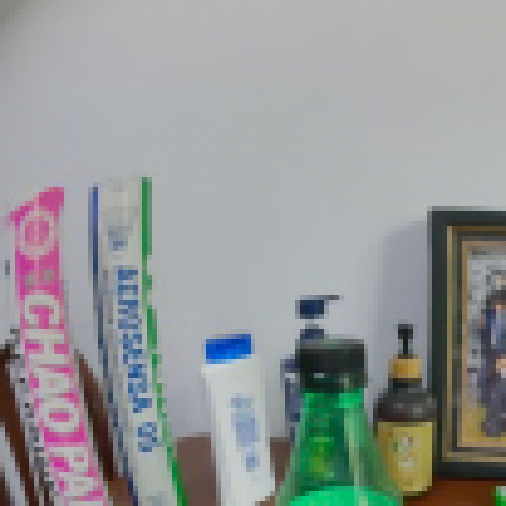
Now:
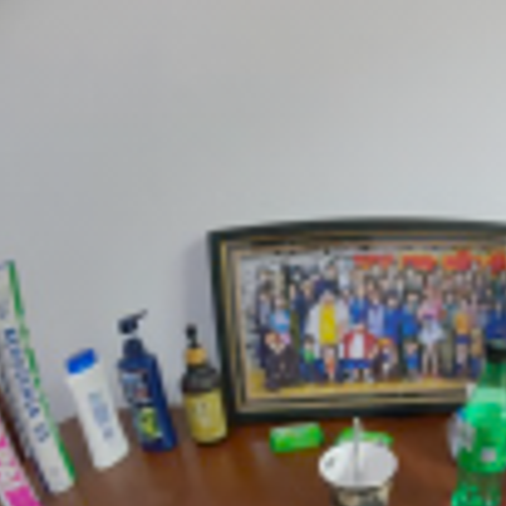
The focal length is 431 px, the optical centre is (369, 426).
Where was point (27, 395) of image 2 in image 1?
[135, 375]
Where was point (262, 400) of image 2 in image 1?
[478, 448]
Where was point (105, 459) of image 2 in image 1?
[240, 497]
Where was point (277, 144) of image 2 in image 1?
out of view
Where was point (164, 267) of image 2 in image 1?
[355, 256]
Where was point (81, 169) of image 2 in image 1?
[247, 121]
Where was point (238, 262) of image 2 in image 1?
[467, 256]
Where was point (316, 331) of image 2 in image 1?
out of view
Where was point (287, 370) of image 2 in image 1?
out of view
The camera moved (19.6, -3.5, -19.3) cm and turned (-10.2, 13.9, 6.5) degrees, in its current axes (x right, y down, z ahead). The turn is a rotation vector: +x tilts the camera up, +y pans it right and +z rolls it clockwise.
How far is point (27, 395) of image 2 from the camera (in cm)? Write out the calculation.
Match in image 1: (135, 375)
Lens distortion: too large to triangulate
Depth by eye: about 50.2 cm
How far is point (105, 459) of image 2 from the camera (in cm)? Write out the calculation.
Match in image 1: (240, 497)
Lens distortion: too large to triangulate
Depth by eye: about 65.4 cm
